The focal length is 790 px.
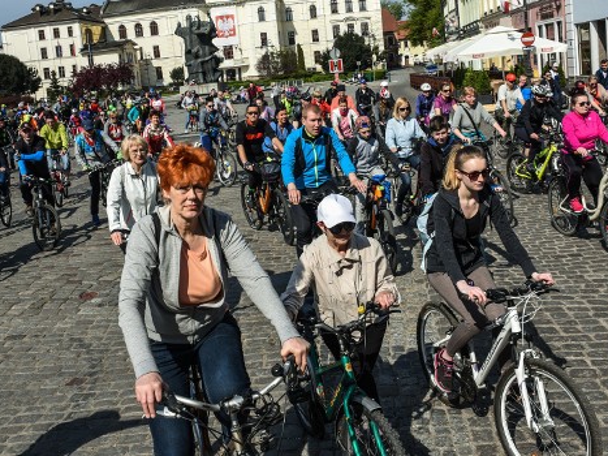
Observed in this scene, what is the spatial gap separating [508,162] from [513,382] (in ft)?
34.0

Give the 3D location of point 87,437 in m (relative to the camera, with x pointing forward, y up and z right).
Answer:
(5.58, -1.45, -1.49)

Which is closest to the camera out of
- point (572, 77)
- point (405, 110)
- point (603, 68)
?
point (405, 110)

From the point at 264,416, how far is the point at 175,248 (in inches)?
34.4

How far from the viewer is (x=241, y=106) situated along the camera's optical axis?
56404mm

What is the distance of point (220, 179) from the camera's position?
18.6 meters

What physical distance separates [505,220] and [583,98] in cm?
562

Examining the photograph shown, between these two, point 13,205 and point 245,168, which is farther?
point 13,205

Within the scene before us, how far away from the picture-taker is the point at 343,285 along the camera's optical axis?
14.8 feet

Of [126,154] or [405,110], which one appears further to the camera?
[405,110]

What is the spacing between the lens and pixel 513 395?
426cm

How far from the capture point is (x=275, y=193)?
1211cm

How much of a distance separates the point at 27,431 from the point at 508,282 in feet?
16.4

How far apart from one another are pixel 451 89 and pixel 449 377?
11.2 meters

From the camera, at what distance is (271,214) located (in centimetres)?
1262

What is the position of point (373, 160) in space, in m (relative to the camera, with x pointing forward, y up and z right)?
(11.53, 0.98, 1.01)

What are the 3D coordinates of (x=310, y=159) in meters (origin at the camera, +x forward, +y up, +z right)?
(8.83, 0.76, 0.07)

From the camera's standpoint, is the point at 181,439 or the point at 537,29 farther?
the point at 537,29

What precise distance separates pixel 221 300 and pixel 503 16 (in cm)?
5921

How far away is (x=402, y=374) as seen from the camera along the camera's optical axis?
6.05 m

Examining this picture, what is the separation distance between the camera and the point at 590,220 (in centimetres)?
983

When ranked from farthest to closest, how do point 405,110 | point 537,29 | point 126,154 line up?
point 537,29 > point 405,110 > point 126,154

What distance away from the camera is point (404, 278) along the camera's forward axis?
9.02m
